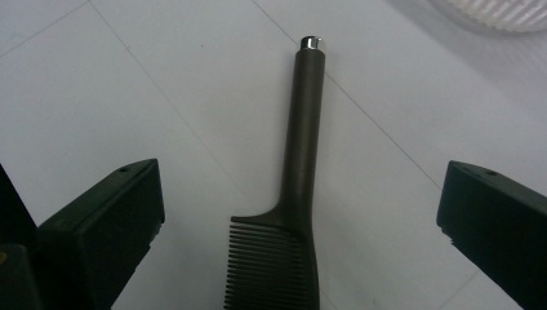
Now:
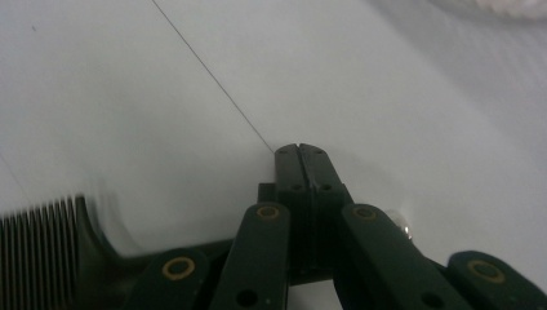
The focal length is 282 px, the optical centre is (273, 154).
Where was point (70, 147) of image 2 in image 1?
[235, 120]
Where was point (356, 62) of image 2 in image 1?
[415, 64]
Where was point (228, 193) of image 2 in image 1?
[344, 145]
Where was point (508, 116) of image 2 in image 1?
[515, 93]
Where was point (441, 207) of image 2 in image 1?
[480, 148]
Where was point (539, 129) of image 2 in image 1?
[535, 100]
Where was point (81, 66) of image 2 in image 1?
[237, 70]
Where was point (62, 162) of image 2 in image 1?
[230, 130]
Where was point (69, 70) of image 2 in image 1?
[229, 72]
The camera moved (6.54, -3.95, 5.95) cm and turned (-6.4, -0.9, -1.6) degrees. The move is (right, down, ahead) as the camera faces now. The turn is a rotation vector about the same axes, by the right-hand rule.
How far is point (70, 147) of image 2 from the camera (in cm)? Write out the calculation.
Match in image 1: (235, 120)
Lens distortion: small
With the camera's turn undone = (235, 120) rotated by (6.4, 0.9, 1.6) degrees = (240, 87)
Parallax in x = 240 - 70 = 170 px
Pixels from centre = 240 - 273 = -33 px
Depth = (focal length * move right - pixels from centre * move ahead) / parallax = (282 * 6.54 - (-33) * 5.95) / 170 = (1844.28 - (-196.35)) / 170 = 2040.63 / 170 = 12.0 cm
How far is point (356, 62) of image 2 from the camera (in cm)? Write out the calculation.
Match in image 1: (415, 64)
Lens distortion: small
With the camera's turn undone = (415, 64) rotated by (6.4, 0.9, 1.6) degrees = (430, 31)
Parallax in x = 430 - 356 = 74 px
Pixels from centre = 430 - 273 = 157 px
Depth = (focal length * move right - pixels from centre * move ahead) / parallax = (282 * 6.54 - 157 * 5.95) / 74 = (1844.28 - 934.15) / 74 = 910.13 / 74 = 12.3 cm
